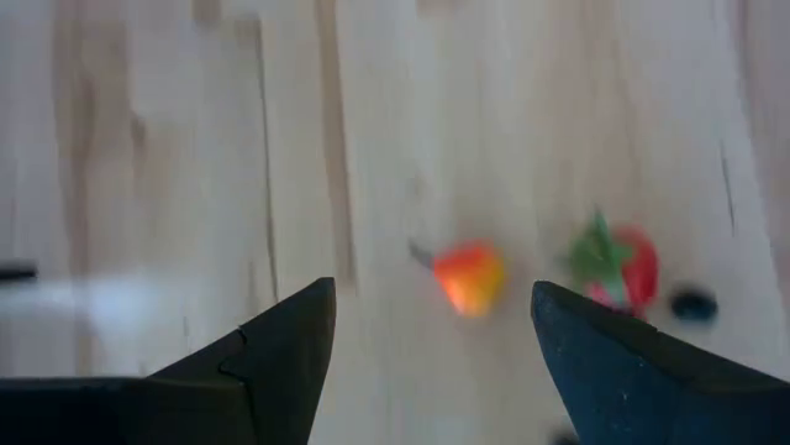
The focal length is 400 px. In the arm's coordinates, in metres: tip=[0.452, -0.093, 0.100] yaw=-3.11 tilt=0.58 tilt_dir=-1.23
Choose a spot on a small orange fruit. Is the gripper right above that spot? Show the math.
Small orange fruit: at (469, 275)
Spot straight below the gripper: (450, 300)
Gap right in the image ~ 0.007 m
Gap up in the image ~ 0.010 m
Image right, in the arm's axes = (cos(yaw), sin(yaw)) = (cos(-3.11), sin(-3.11)) = (-1.000, -0.032)
Image up, in the arm's axes = (-sin(yaw), cos(yaw)) = (0.032, -1.000)
Move = gap right * image right + gap up * image up = 0.007 * (-1.000, -0.032) + 0.010 * (0.032, -1.000) = (-0.007, -0.010) m
New position = tip + move = (0.452, -0.093) + (-0.007, -0.010) = (0.445, -0.103) m
Length of the move = sqrt((-0.007)**2 + (-0.010)**2) = 0.012 m
Lined up (within 0.02 m)? 0.012 < 0.02, so yes
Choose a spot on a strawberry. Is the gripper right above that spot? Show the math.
Strawberry: at (614, 267)
Spot straight below the gripper: (450, 300)
Gap right in the image ~ 0.061 m
Gap up in the image ~ 0.011 m
Image right, in the arm's axes = (cos(yaw), sin(yaw)) = (cos(-3.11), sin(-3.11)) = (-1.000, -0.032)
Image up, in the arm's axes = (-sin(yaw), cos(yaw)) = (0.032, -1.000)
Move = gap right * image right + gap up * image up = 0.061 * (-1.000, -0.032) + 0.011 * (0.032, -1.000) = (-0.061, -0.013) m
New position = tip + move = (0.452, -0.093) + (-0.061, -0.013) = (0.391, -0.106) m
Length of the move = sqrt((-0.061)**2 + (-0.013)**2) = 0.062 m
Lined up (within 0.02 m)? 0.062 >= 0.02, so no
